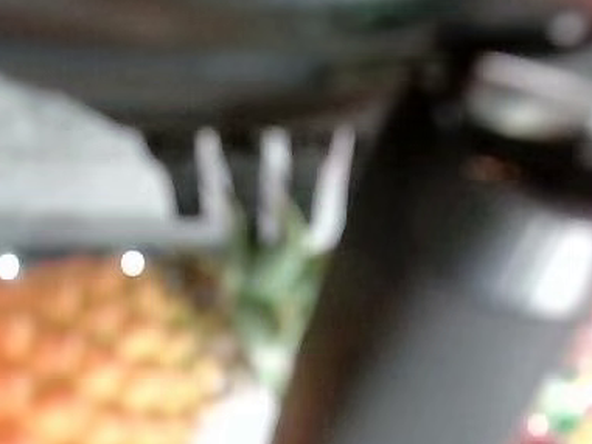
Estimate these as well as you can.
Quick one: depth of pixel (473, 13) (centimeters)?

4.8cm.

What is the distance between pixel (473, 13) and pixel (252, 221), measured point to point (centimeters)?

About 13.0cm apart.

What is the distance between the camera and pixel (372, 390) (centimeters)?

The depth is 6.0cm.

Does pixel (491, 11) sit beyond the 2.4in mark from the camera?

No

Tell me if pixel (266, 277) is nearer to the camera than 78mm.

No

